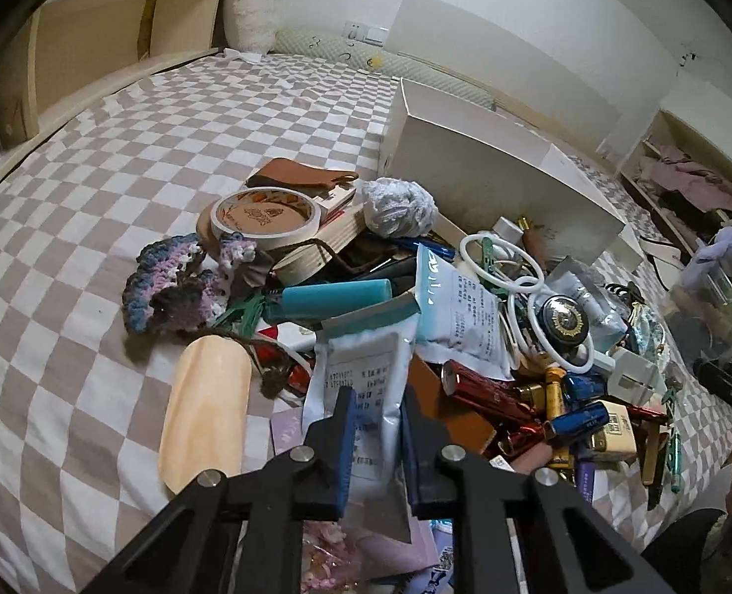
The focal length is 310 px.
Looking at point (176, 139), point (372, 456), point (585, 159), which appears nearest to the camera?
point (372, 456)

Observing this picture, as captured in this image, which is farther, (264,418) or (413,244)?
(413,244)

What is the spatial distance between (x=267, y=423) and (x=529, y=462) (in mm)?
159

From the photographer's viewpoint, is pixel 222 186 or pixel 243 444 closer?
pixel 243 444

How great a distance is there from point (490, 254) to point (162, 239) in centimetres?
27.1

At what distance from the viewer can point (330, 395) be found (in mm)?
123

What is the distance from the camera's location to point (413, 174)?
0.889 feet

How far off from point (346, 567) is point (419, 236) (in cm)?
24.4

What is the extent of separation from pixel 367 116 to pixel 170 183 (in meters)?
0.421

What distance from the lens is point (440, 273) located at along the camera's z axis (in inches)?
6.88

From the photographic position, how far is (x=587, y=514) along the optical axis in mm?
42

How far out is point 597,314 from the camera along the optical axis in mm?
220

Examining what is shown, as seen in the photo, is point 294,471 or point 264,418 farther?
point 264,418

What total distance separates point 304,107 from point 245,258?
18.12 inches

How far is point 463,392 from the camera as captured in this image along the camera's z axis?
0.146 meters

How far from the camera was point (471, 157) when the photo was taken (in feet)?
0.823

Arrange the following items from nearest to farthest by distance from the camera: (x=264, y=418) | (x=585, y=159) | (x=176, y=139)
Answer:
(x=264, y=418), (x=176, y=139), (x=585, y=159)

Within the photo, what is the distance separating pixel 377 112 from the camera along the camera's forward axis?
565 mm

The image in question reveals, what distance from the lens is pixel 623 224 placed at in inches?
10.77

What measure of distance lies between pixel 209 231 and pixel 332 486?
20.8cm

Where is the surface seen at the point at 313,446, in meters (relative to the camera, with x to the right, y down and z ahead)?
(-0.016, 0.044, 0.081)

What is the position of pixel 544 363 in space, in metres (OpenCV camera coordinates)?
(0.133, 0.048, 0.195)

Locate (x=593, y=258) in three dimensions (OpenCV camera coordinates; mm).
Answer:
(303, -58, 322)
